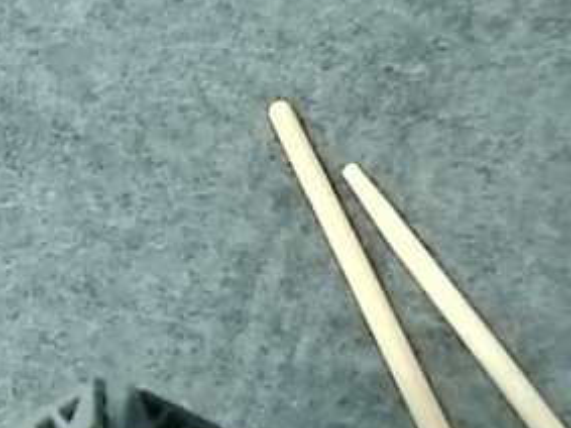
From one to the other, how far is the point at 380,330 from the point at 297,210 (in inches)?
1.31

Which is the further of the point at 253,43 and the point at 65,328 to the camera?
the point at 253,43

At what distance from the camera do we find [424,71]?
217mm

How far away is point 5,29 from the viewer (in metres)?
0.228

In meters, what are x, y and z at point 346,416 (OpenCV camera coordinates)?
(0.012, 0.042, 0.188)

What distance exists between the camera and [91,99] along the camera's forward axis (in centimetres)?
21.9

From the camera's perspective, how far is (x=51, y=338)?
7.74 inches

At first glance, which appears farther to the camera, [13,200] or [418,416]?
[13,200]

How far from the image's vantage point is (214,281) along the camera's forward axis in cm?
20.0

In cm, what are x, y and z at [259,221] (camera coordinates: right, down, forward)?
(-0.6, 0.2, 20.5)

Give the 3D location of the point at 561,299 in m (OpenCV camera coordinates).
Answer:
(0.057, 0.018, 0.196)

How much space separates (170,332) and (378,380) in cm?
4.5

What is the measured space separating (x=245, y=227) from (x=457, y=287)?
0.155 ft

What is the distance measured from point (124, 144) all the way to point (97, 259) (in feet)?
0.096

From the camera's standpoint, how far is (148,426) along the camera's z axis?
4.83 inches

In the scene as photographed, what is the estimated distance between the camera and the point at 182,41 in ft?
0.734

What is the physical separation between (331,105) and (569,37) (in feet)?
0.183

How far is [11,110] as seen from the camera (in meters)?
0.219

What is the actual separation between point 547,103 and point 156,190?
0.294ft

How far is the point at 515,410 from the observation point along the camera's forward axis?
0.613 ft
